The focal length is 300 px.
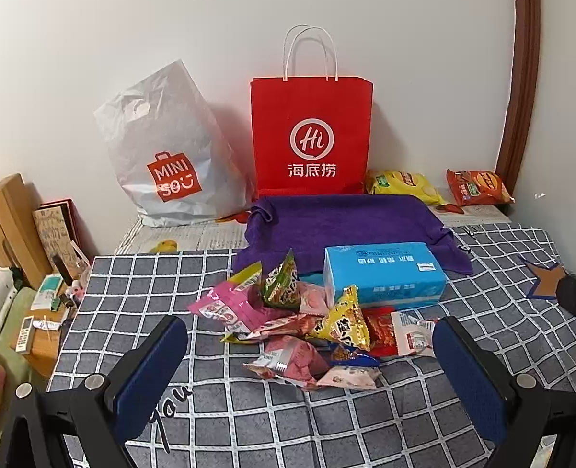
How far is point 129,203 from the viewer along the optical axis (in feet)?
2.328

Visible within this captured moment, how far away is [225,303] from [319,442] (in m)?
0.179

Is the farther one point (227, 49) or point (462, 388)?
point (227, 49)

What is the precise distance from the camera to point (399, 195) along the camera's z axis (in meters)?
0.596

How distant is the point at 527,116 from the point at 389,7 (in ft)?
1.527

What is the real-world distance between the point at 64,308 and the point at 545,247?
3.890 feet

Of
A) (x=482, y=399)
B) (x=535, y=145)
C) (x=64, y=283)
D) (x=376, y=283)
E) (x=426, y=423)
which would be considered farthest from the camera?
(x=64, y=283)

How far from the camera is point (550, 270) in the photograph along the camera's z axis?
15.59 inches

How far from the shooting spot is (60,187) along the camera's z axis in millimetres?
663

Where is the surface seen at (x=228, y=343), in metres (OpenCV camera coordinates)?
(-0.075, 0.133, 0.339)

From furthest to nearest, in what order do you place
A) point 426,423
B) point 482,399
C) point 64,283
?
point 64,283, point 426,423, point 482,399

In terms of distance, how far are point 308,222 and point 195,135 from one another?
26.9cm

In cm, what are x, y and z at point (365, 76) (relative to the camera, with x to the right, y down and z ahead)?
(16.7, -35.0, 57.0)

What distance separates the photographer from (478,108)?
604 millimetres

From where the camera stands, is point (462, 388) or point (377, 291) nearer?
point (462, 388)

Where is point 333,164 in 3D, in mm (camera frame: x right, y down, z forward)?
(90, -139, 571)

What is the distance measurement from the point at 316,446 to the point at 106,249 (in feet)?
2.719

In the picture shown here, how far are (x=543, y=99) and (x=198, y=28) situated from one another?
85.2 centimetres

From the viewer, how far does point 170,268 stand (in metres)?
0.452

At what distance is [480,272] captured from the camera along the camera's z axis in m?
0.417

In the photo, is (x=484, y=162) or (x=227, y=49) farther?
(x=484, y=162)

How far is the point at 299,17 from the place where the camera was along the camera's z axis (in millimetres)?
490

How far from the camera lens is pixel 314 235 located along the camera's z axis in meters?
0.534
